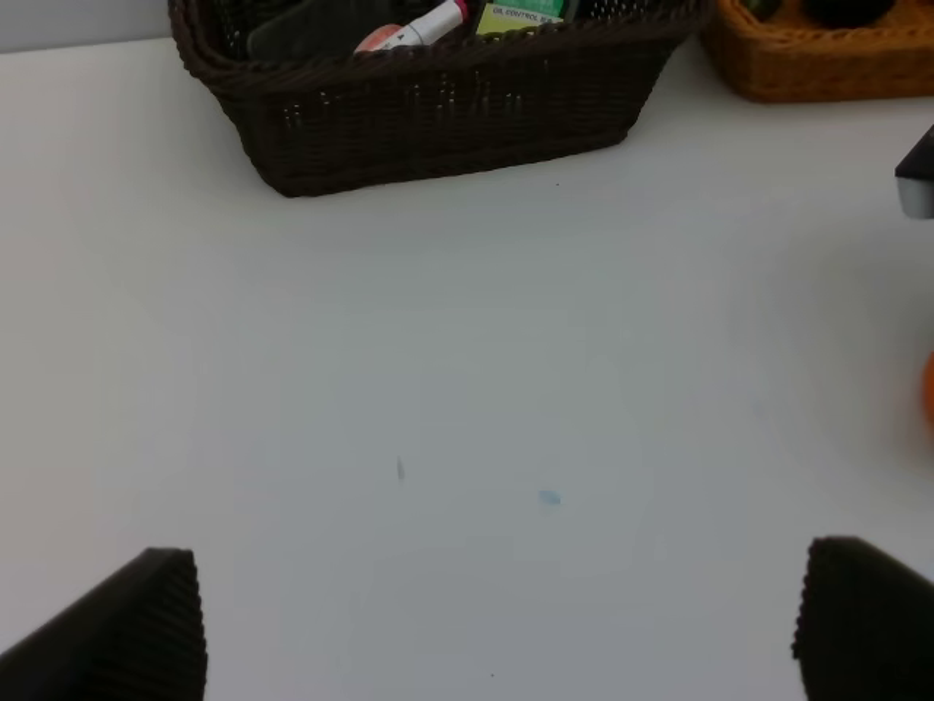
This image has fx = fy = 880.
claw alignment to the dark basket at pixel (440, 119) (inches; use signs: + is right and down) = -0.8, -0.1
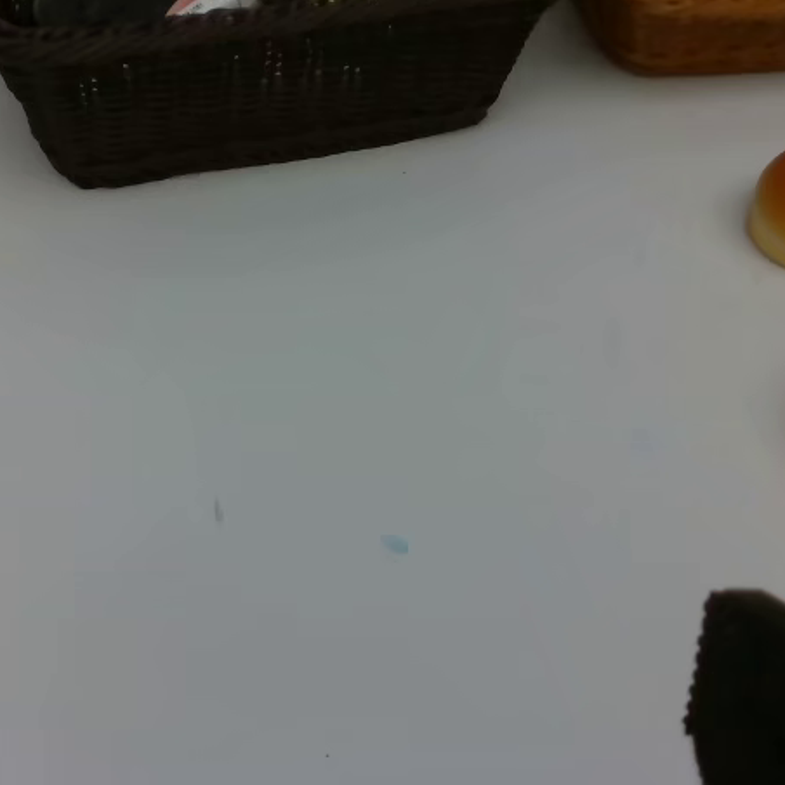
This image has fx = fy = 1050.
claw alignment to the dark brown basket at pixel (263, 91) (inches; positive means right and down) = -0.9, -0.1
